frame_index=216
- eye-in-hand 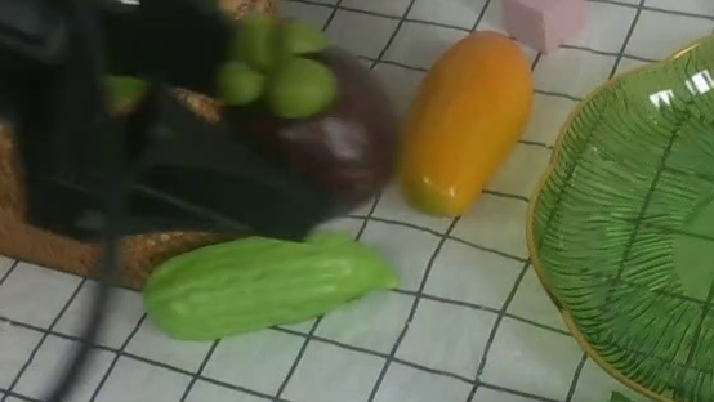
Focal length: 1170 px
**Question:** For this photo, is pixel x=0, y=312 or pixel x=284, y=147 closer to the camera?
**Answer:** Pixel x=284, y=147.

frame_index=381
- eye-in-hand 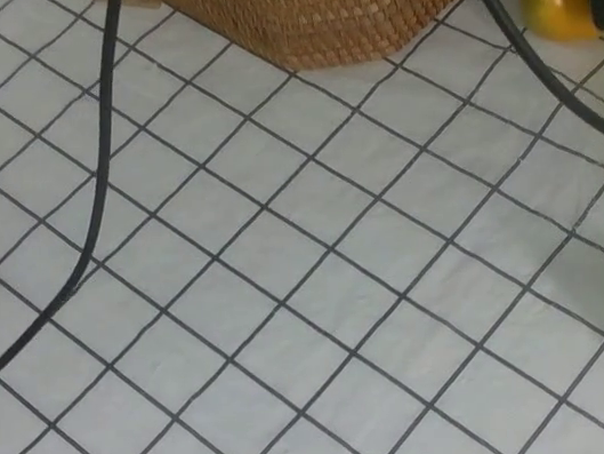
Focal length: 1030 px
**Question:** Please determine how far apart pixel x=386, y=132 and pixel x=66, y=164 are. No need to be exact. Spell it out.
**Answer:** Eighteen centimetres.

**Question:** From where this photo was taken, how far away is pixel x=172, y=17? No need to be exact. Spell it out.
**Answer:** Sixty-six centimetres.

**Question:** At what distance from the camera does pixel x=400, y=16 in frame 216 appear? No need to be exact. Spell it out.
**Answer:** Seventy-six centimetres.

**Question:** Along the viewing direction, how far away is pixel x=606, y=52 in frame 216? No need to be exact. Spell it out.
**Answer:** Seventy centimetres.

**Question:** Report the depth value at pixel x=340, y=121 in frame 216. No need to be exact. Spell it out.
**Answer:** Thirty-nine centimetres.

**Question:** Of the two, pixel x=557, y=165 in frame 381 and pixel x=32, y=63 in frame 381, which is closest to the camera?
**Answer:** Pixel x=557, y=165 in frame 381.

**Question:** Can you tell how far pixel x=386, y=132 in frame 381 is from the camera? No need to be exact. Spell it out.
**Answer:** Fifty-eight centimetres.

